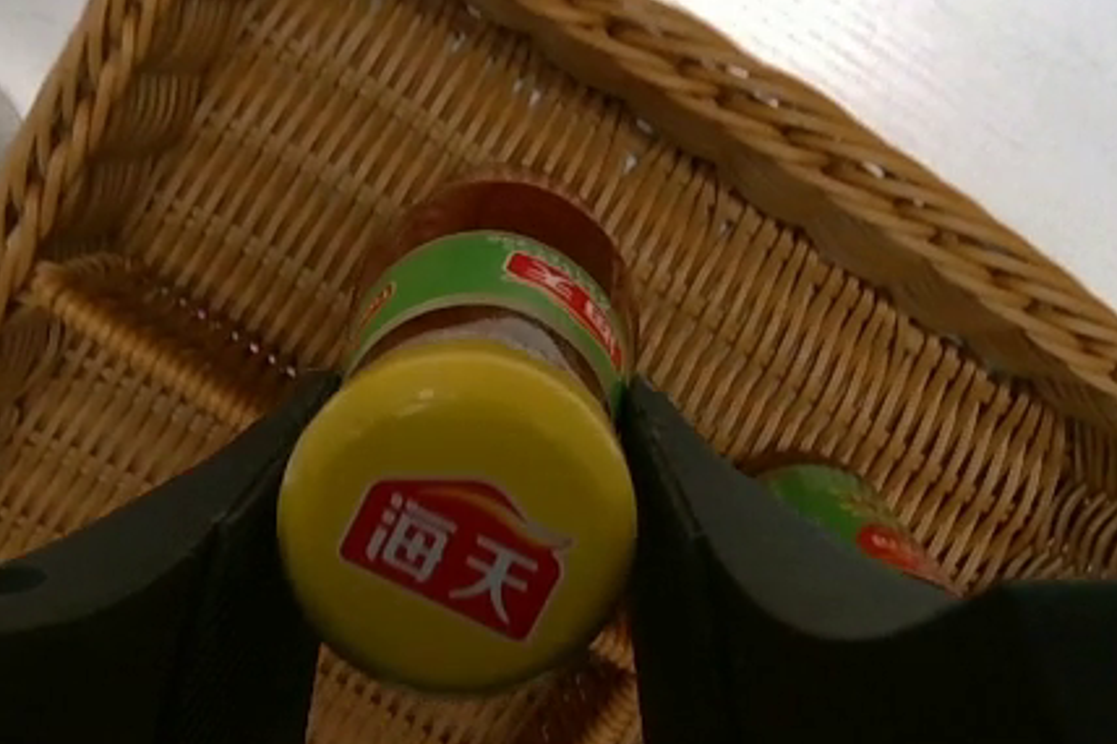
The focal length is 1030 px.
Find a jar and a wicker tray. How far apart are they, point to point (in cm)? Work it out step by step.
Jar: pixel (455, 499), depth ≈ 9.9 cm
Wicker tray: pixel (322, 30), depth ≈ 27.1 cm
Difference in the image plane ≈ 10.0 cm
Depth difference = 27.1 - 9.9 = 17.2 cm
Total distance = √(difference in the image plane² + depth difference²) = √(10.0² + 17.2²) = 19.9 cm
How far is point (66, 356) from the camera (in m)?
0.284
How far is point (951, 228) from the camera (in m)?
0.228
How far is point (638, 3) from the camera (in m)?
0.219
